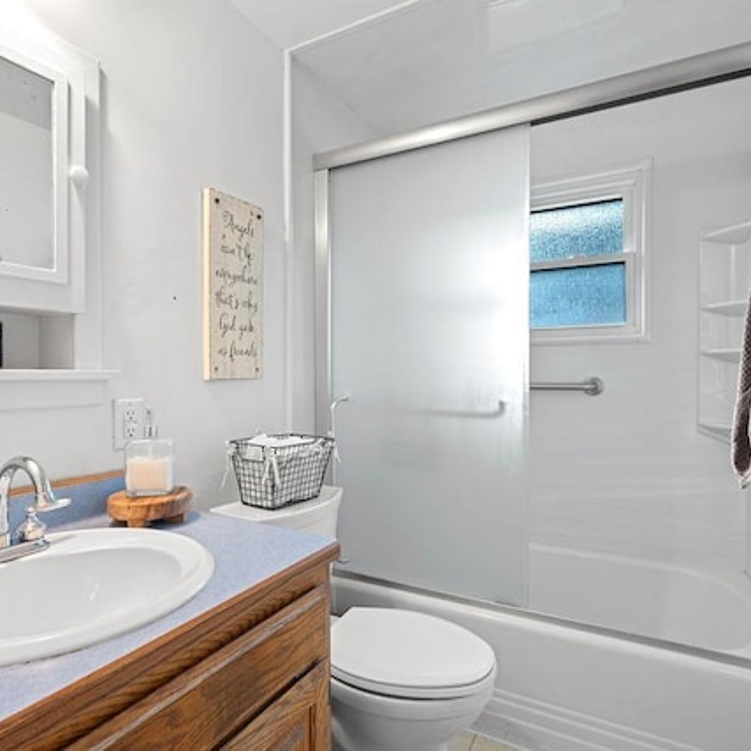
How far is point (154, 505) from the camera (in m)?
1.136
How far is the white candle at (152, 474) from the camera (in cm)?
118.0
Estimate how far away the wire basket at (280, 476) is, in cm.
153.3
